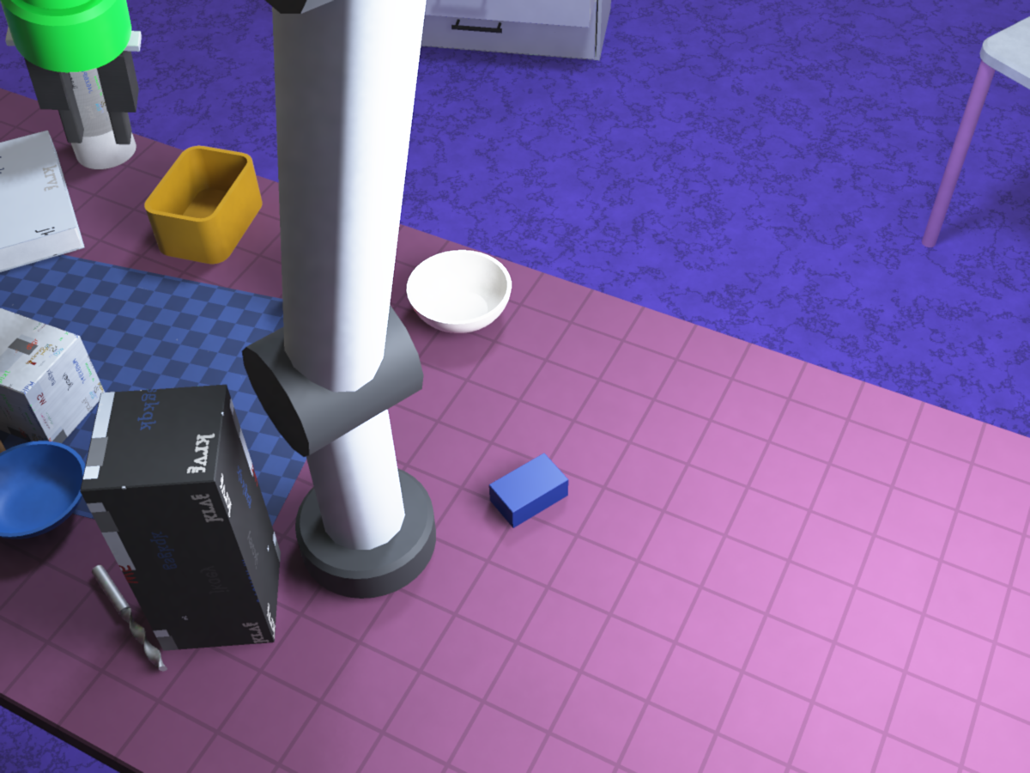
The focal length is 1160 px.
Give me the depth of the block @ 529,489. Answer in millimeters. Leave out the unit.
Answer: 872
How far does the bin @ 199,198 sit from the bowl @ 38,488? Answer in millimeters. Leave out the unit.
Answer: 353
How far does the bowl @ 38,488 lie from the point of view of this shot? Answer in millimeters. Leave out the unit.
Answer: 904
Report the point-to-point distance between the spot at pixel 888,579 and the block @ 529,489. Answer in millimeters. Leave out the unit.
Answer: 270
